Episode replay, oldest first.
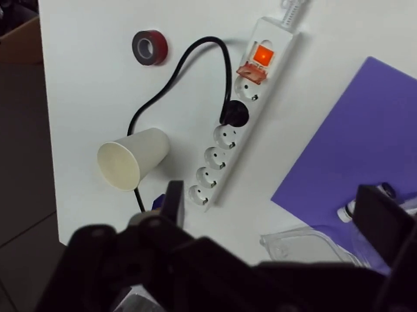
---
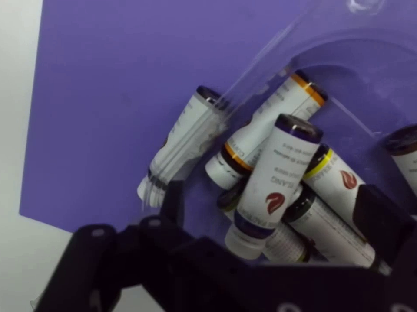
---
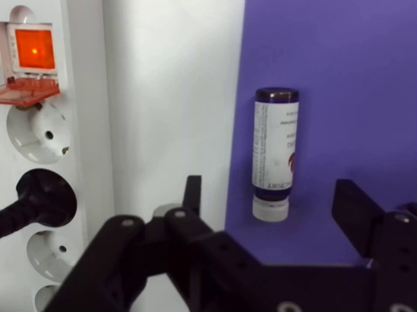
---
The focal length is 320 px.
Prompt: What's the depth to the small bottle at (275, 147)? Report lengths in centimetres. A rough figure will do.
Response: About 19 cm.

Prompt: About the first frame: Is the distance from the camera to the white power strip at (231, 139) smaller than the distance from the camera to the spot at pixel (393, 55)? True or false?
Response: False.

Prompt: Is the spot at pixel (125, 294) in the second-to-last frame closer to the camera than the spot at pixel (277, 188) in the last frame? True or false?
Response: False.

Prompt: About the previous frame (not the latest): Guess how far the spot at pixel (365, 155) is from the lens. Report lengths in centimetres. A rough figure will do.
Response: About 19 cm.

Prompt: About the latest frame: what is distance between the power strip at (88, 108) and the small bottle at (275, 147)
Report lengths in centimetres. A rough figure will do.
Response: About 11 cm.

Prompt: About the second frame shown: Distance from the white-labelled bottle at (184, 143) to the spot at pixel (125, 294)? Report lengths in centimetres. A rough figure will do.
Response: About 14 cm.

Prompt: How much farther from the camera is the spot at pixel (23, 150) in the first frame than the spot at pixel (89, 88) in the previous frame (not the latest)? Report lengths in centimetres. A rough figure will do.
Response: 115 cm.

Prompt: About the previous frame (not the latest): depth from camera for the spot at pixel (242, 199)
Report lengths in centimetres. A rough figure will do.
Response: About 17 cm.

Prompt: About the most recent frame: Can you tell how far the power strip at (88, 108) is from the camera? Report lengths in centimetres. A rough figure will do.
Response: About 19 cm.

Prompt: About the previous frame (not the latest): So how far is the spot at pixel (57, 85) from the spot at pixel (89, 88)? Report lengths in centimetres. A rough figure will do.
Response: About 2 cm.

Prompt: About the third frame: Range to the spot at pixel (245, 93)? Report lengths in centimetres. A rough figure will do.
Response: About 20 cm.

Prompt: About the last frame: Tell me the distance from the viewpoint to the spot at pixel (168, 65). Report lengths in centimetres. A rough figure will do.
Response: About 20 cm.

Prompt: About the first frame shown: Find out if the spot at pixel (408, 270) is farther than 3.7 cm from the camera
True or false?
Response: True.

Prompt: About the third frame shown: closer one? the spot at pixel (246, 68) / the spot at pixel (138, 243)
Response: The spot at pixel (138, 243).

